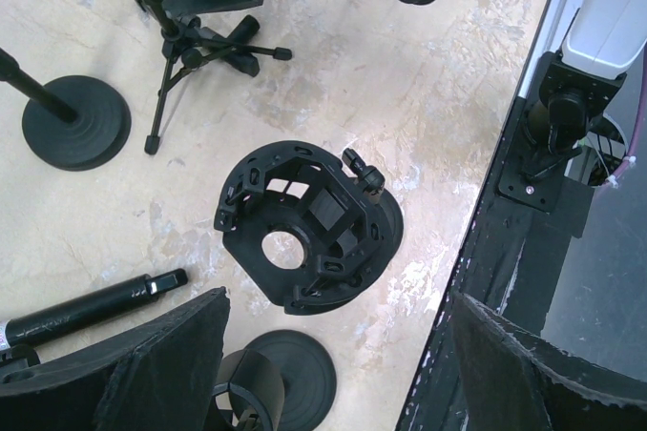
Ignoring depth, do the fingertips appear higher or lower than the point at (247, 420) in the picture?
higher
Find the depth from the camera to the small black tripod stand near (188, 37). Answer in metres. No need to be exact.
approx. 0.43 m
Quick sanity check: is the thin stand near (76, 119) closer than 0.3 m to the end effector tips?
no
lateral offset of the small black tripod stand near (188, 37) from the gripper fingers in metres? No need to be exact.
0.17 m left
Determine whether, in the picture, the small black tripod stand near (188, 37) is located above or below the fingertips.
above
